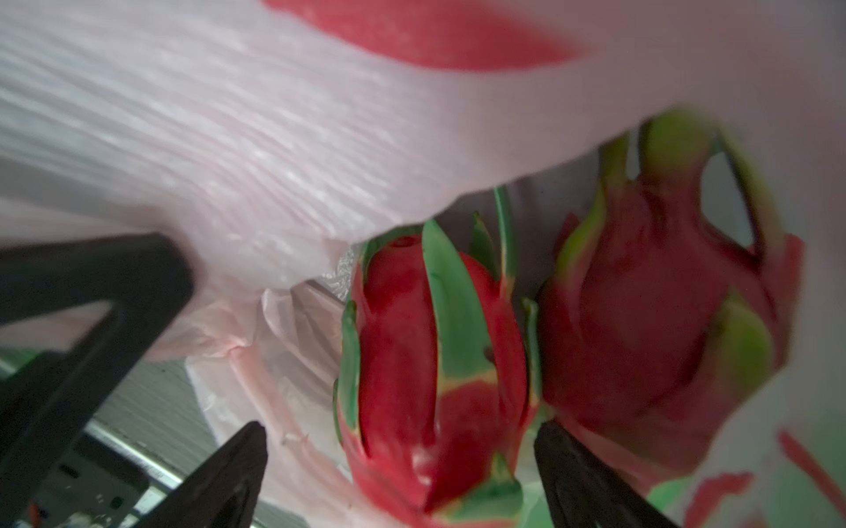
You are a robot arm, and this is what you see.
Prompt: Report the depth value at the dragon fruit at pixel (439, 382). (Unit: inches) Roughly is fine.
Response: 3

